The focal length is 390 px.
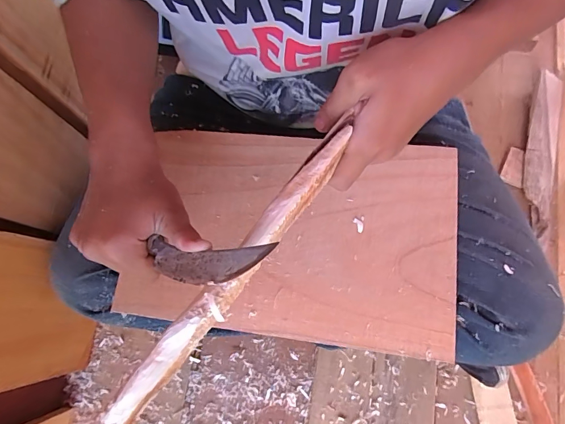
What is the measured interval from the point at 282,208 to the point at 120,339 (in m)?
0.452

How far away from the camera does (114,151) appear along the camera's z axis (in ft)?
1.010

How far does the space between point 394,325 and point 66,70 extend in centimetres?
45.5

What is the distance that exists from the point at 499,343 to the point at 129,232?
13.46 inches

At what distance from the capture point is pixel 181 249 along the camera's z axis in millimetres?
266

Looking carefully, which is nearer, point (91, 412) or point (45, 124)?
point (45, 124)

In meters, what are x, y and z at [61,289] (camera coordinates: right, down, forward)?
(-0.235, 0.083, 0.411)

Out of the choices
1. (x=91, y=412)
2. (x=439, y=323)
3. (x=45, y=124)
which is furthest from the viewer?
(x=91, y=412)

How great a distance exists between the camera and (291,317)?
1.200ft

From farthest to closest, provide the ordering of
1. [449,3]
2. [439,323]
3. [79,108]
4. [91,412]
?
[91,412] > [79,108] > [439,323] > [449,3]

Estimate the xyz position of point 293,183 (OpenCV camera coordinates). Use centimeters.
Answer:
(0.8, -2.0, 26.4)

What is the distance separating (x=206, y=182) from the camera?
1.353 feet

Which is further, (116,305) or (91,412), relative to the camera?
(91,412)

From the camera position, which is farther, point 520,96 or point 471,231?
point 520,96

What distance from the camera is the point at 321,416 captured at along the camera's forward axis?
553mm

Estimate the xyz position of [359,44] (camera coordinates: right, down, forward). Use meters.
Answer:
(0.064, -0.141, 0.323)

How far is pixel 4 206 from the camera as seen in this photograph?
0.387 metres

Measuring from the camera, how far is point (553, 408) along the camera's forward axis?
0.545 m

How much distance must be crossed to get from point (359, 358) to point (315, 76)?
16.00 inches

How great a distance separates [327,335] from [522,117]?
0.541 meters

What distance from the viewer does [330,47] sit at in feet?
1.064

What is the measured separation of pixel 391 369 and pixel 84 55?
1.811 feet

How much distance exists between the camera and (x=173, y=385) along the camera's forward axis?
22.34 inches
